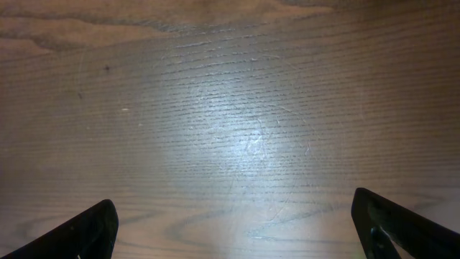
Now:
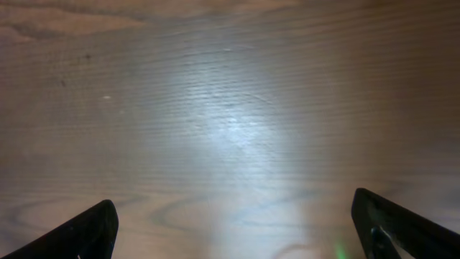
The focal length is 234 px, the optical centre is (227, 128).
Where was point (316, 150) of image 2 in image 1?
[343, 162]
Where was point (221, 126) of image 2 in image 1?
[242, 139]
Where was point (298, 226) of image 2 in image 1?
[321, 241]
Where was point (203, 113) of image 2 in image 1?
[225, 125]
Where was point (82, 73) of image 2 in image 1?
[100, 84]
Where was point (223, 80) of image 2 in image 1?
[248, 91]
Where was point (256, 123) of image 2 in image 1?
[279, 135]
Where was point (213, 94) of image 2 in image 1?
[235, 105]
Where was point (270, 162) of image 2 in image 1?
[294, 175]
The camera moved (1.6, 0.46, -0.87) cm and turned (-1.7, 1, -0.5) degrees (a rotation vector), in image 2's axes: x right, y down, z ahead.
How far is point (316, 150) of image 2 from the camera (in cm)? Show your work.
In image 1: (343, 162)
Lens distortion: small
Without the rotation = (343, 162) rotated by (1.7, -1, 0.5) degrees = (337, 156)
Parallax in x = 337 - 316 = 21 px
Pixels from centre = 337 - 227 = 110 px
Depth = (focal length * move right - pixels from centre * move ahead) / parallax = (234 * 1.6 - 110 * (-0.87)) / 21 = (374.4 - (-95.7)) / 21 = 470.1 / 21 = 22.4 cm
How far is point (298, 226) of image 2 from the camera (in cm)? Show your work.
In image 1: (321, 241)
Lens distortion: small
Without the rotation = (321, 241) rotated by (1.7, -1, 0.5) degrees = (314, 233)
Parallax in x = 314 - 298 = 16 px
Pixels from centre = 314 - 227 = 87 px
Depth = (focal length * move right - pixels from centre * move ahead) / parallax = (234 * 1.6 - 87 * (-0.87)) / 16 = (374.4 - (-75.69)) / 16 = 450.09 / 16 = 28.1 cm
